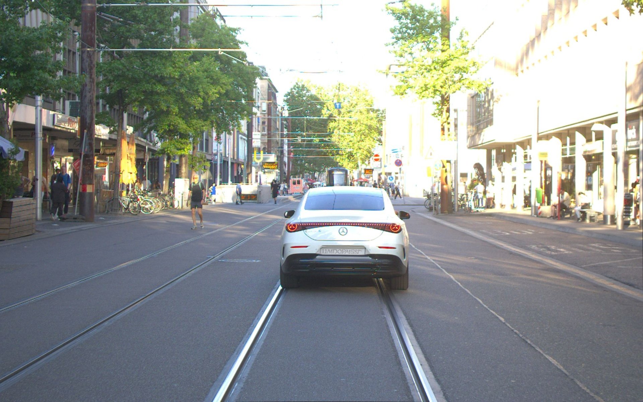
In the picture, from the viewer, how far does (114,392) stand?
8332 millimetres

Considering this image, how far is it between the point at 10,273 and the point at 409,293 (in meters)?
6.81

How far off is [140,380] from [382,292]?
7.47m

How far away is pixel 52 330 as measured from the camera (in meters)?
11.8

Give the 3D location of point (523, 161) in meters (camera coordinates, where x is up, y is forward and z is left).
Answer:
(1.98, 65.36, -11.66)

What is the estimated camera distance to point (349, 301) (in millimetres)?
14714

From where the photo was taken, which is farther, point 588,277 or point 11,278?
point 588,277

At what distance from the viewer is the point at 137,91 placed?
160ft

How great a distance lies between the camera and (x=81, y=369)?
9.29 metres

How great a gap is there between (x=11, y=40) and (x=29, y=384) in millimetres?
23902

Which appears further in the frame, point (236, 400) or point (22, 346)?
point (22, 346)

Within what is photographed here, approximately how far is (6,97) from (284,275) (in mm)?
15514

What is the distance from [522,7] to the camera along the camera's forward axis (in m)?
62.7

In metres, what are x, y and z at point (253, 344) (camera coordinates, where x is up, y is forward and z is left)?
(-1.37, 10.72, 0.62)

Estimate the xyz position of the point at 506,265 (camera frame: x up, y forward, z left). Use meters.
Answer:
(-1.33, 22.49, -3.66)

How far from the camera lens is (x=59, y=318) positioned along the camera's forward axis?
41.9 ft

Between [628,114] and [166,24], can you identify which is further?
[166,24]

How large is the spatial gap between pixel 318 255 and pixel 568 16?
3814cm

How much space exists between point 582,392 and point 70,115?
36258 mm

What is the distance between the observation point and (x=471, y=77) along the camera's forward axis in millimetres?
61056

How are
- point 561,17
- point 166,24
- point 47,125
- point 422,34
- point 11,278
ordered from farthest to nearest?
point 422,34, point 561,17, point 166,24, point 47,125, point 11,278

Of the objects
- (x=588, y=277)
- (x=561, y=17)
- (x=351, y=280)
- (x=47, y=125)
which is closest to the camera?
(x=351, y=280)

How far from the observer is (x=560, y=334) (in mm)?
12132
